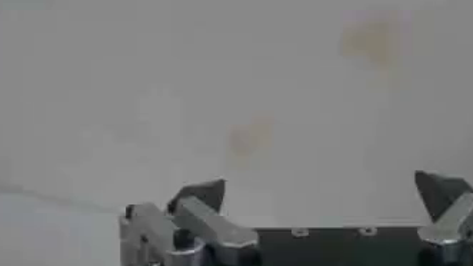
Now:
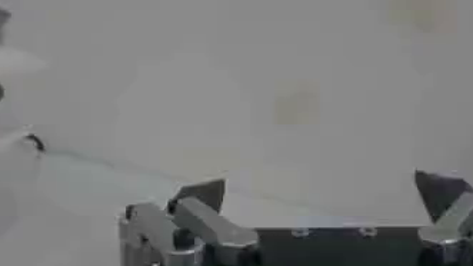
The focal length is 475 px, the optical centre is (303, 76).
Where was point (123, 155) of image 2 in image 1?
[71, 190]
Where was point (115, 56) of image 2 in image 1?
[61, 89]
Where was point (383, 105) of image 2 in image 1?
[337, 135]
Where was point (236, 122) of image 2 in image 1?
[188, 155]
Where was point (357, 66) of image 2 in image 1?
[311, 97]
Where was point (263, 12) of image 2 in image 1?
[215, 43]
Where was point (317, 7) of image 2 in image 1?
[270, 38]
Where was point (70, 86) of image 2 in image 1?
[15, 120]
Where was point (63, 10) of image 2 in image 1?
[8, 42]
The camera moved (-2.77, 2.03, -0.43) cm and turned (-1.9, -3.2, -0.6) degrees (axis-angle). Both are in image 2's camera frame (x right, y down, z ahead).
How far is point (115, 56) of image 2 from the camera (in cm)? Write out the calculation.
In image 1: (61, 89)
Lens distortion: small
Without the rotation = (61, 89) rotated by (1.9, 3.2, 0.6) degrees = (94, 71)
Parallax in x = 94 − 115 = -21 px
Pixels from centre = 94 − 303 = -209 px
Depth = (focal length × move right − pixels from centre × move ahead) / parallax = (475 × (-2.77) − (-209) × (-0.43)) / (-21) = (-1315.75 − 89.87) / (-21) = -1405.62 / (-21) = 66.9 cm
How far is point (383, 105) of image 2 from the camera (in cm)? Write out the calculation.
In image 1: (337, 135)
Lens distortion: small
Without the rotation = (337, 135) rotated by (1.9, 3.2, 0.6) degrees = (363, 120)
Parallax in x = 363 − 383 = -20 px
Pixels from centre = 363 − 303 = 60 px
Depth = (focal length × move right − pixels from centre × move ahead) / parallax = (475 × (-2.77) − 60 × (-0.43)) / (-20) = (-1315.75 − (-25.8)) / (-20) = -1289.95 / (-20) = 64.5 cm
